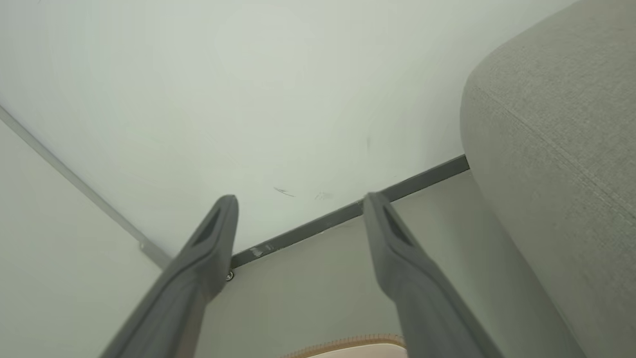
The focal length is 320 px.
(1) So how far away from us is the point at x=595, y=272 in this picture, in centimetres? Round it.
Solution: 25 centimetres
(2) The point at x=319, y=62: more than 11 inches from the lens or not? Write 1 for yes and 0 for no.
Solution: 1
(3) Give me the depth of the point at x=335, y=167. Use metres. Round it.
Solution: 0.84 metres
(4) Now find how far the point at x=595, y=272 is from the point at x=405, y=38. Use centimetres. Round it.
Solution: 56 centimetres
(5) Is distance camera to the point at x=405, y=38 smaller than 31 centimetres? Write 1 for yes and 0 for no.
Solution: 0
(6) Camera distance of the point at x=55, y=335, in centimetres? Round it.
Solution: 62 centimetres
